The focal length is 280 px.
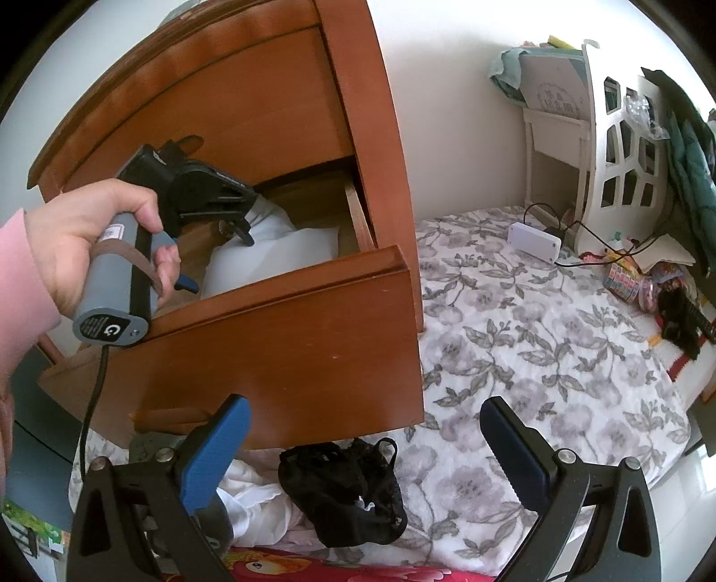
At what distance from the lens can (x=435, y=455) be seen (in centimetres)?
27.6

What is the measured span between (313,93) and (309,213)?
19.3 centimetres

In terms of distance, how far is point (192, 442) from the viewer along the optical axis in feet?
0.231

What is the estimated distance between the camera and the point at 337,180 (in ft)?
1.128

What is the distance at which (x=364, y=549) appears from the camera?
0.692 ft

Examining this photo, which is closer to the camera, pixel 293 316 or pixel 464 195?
pixel 293 316

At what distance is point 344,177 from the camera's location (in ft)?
0.999

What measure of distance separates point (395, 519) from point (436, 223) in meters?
0.599

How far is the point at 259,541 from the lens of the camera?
18.8cm

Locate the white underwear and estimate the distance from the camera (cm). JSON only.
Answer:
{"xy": [286, 250], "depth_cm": 27.6}

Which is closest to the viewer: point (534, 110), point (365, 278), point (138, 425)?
point (365, 278)

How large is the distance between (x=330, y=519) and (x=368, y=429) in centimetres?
10.4

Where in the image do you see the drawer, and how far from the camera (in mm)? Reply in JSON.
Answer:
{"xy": [291, 349], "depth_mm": 120}

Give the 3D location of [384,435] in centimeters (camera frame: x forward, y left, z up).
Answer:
(30.7, -2.6, -14.4)

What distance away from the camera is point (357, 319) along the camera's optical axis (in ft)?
0.365

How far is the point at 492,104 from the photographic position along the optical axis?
45.8 cm

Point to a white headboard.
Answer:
(627, 148)

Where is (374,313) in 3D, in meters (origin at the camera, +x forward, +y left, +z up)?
(0.110, -0.005, 0.001)

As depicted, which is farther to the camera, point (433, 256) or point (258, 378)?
point (433, 256)

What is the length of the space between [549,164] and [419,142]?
38.1 cm

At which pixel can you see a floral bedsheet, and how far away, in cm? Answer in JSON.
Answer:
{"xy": [537, 358], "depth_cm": 32.4}
